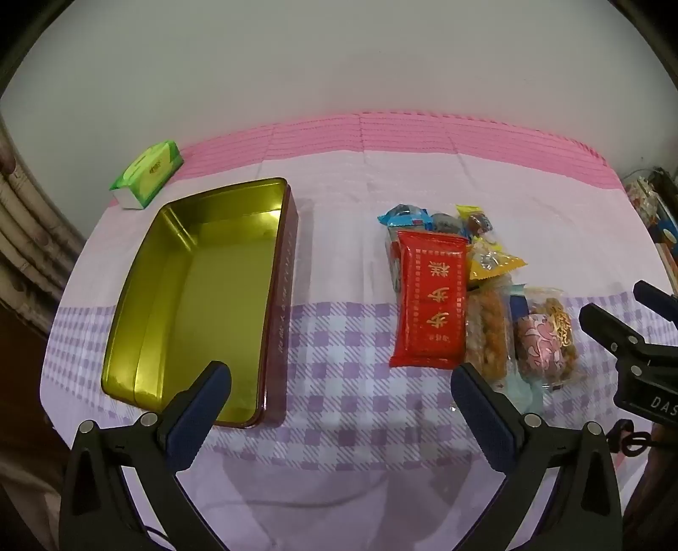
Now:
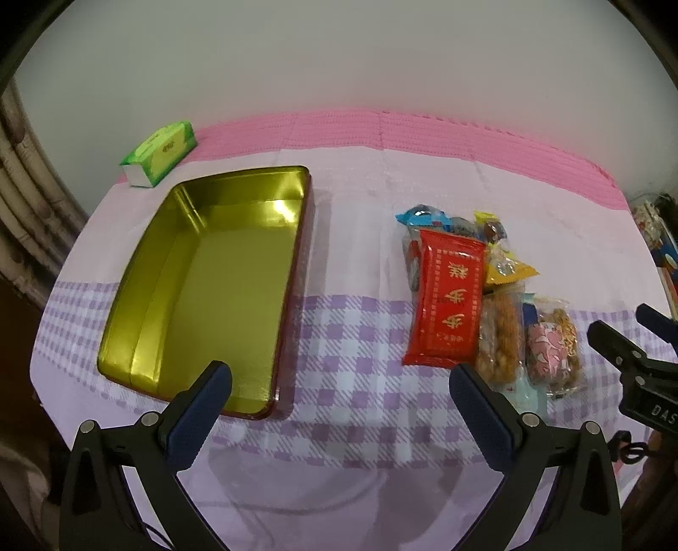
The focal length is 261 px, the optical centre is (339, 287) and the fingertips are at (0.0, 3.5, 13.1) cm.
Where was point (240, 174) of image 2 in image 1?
[224, 190]
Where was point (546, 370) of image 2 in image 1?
[537, 364]
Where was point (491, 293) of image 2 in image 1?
[477, 289]
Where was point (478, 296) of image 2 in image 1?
[462, 293]
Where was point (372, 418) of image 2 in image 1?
[362, 422]
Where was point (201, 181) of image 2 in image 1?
[188, 200]
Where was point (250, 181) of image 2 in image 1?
[234, 196]
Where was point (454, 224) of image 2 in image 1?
[435, 221]
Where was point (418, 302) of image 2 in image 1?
[401, 303]
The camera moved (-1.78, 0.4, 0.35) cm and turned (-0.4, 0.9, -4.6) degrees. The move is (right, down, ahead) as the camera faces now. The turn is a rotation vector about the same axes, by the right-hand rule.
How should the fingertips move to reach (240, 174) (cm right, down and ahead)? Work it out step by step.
Match in image 1: (224, 190)
Lens distortion: too large to triangulate
Estimated depth ≈ 25.5 cm
Right of the camera ≈ -11.0 cm
Down from the camera ≈ -12.5 cm
From the fingertips = (right, down, depth) - fingertips = (-11.0, -12.5, 25.5) - (0.0, 3.5, 13.1) = (-11.0, -16.0, 12.4) cm
Is that point where the fingertips would close? no
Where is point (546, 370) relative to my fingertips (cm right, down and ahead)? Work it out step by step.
Match in image 1: (537, 364)
Lens distortion: too large to triangulate
Estimated depth ≈ 14.4 cm
Right of the camera ≈ 15.7 cm
Down from the camera ≈ 6.3 cm
From the fingertips = (right, down, depth) - fingertips = (15.7, 6.3, 14.4) - (0.0, 3.5, 13.1) = (15.7, 2.8, 1.3) cm
Is that point where the fingertips would close? no
